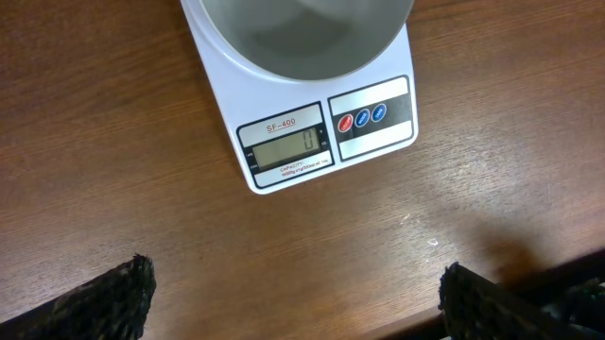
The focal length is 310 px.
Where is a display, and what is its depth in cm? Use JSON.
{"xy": [280, 151], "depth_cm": 24.4}
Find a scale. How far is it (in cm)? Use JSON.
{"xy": [307, 58], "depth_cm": 20.1}
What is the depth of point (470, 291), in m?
0.084
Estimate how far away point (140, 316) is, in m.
0.088
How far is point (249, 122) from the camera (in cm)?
23.0
